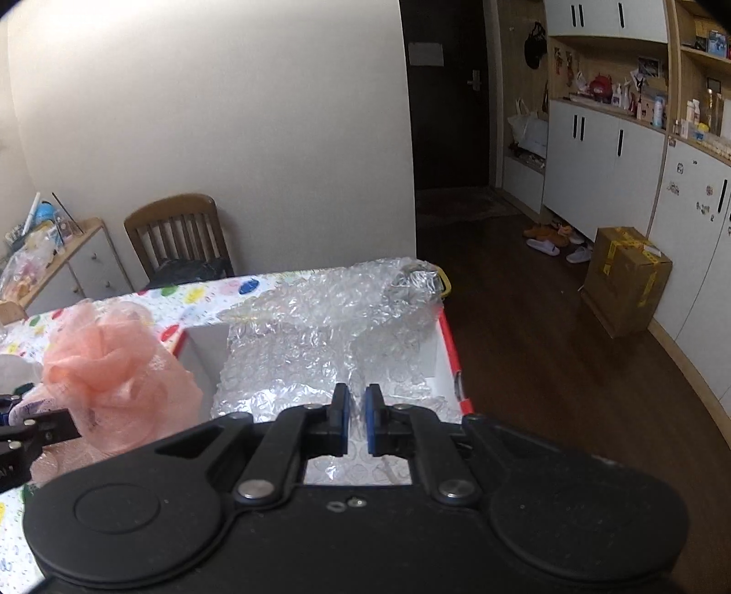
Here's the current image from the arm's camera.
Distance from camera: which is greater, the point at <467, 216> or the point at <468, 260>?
the point at <467, 216>
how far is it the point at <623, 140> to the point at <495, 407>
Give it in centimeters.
147.7 cm
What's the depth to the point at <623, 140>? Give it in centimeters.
116.1 cm
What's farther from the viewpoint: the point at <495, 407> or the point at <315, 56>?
the point at <495, 407>
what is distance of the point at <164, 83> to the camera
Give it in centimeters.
84.0 cm
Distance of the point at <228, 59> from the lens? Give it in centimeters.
84.0 cm
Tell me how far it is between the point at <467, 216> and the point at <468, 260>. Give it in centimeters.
61.1 cm
